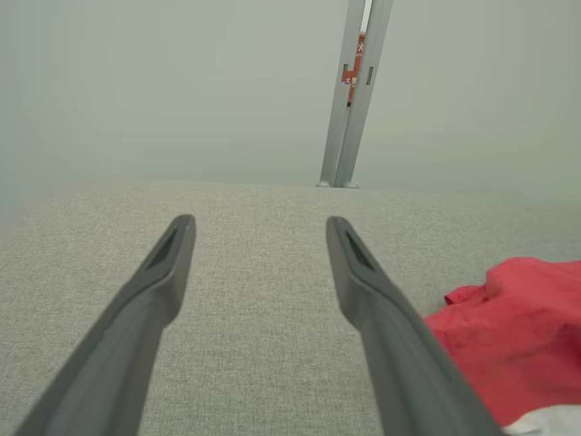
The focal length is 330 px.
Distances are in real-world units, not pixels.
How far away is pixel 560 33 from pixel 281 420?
0.882 metres

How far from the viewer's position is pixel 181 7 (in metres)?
0.570

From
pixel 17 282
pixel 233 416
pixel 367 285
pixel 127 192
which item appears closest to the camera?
pixel 367 285

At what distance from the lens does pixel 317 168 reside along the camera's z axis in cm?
77.7

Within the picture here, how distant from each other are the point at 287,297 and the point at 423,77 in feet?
2.034

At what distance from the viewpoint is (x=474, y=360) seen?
0.224m

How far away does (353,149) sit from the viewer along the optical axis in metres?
0.763

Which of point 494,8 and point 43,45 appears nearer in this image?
point 43,45

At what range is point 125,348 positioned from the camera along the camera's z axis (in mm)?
61

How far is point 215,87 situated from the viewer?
2.143 feet

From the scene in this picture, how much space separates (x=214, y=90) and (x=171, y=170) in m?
0.211

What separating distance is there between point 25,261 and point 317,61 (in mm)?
602

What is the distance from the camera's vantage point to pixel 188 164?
2.406 feet

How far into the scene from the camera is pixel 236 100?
2.203ft

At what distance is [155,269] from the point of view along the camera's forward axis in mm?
80

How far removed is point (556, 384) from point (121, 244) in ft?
1.140

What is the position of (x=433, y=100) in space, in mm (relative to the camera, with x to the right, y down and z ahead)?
(304, -251, 723)

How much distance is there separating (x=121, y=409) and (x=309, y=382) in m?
0.180

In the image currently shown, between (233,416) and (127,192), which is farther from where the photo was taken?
(127,192)

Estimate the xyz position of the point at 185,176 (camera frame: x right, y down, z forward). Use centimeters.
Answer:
(-24.8, -9.8, 74.7)

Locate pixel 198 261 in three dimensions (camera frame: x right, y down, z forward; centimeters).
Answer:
(-8.4, 4.0, 29.5)

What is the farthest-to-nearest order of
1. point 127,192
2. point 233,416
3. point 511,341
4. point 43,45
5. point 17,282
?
point 43,45, point 127,192, point 17,282, point 511,341, point 233,416

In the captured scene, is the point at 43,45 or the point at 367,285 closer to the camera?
the point at 367,285
